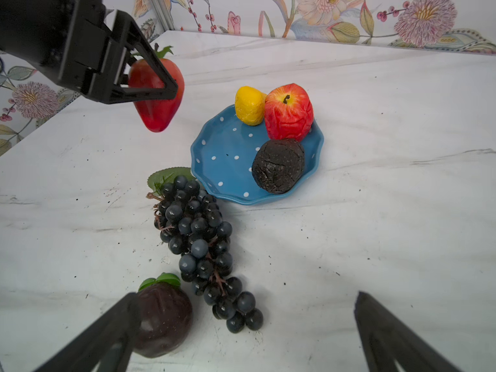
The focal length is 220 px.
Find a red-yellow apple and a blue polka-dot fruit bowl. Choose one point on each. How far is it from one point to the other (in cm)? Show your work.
Red-yellow apple: at (289, 116), depth ≈ 27.7 cm
Blue polka-dot fruit bowl: at (227, 144), depth ≈ 35.1 cm
Difference in the image plane ≈ 8.9 cm
Depth difference = 35.1 − 27.7 = 7.4 cm
Straight-line distance = √(difference in the image plane² + depth difference²) = √(8.9² + 7.4²) = 11.6 cm
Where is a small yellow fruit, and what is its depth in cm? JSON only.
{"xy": [248, 97], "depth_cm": 32.3}
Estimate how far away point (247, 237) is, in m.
0.272
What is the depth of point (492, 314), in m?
0.191
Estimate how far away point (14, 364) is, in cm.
24.2
